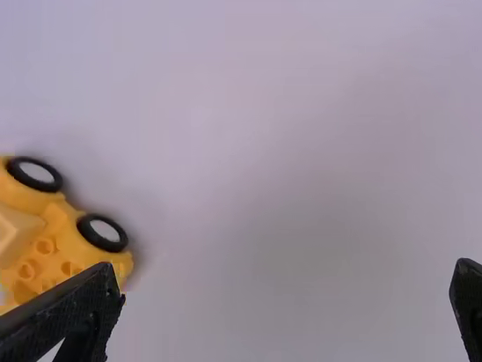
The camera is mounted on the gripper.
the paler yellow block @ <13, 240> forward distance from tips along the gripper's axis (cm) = 5.4
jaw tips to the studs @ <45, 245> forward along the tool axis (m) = 0.065
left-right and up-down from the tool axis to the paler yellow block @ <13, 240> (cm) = left by 12.5 and down by 3.1
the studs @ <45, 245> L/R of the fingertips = left
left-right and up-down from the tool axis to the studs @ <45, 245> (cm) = left by 12.1 and down by 4.4
